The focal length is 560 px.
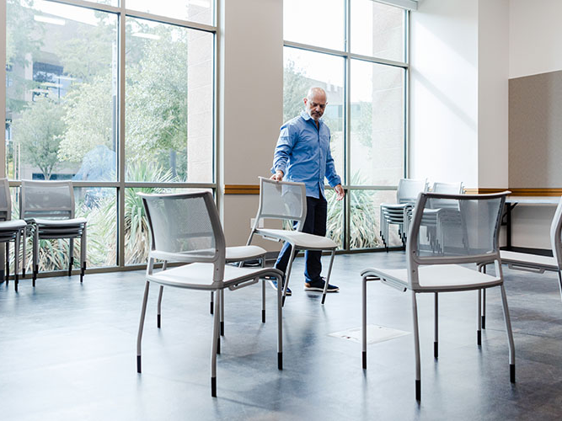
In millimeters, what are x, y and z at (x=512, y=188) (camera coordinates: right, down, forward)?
(3241, -312, 7667)

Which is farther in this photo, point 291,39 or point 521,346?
point 291,39

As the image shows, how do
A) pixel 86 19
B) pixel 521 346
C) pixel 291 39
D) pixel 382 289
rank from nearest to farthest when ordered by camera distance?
pixel 521 346 < pixel 382 289 < pixel 86 19 < pixel 291 39

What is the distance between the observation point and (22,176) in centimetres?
544

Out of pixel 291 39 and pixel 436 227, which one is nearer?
pixel 436 227

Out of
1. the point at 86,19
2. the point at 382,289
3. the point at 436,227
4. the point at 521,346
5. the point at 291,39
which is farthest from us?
the point at 291,39

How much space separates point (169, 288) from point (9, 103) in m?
2.37

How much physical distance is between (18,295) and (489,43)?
21.3 feet

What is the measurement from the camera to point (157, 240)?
8.23 ft

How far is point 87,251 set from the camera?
227 inches

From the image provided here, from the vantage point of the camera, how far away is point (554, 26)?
716 centimetres

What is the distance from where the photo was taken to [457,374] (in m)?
2.49

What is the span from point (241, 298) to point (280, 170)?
103 centimetres

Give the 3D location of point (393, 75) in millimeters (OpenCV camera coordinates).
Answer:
(1693, -2027, 8283)

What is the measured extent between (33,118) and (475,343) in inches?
179

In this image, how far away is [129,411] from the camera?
2.08 meters

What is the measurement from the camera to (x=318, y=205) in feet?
14.8

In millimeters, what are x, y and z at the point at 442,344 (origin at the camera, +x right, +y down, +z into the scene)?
(880, 731, 2995)

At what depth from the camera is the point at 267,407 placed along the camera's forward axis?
212 cm

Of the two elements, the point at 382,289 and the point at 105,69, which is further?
the point at 105,69

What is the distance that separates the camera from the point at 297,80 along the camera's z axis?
7.26 metres

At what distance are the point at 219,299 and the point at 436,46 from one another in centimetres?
672

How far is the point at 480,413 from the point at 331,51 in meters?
6.17
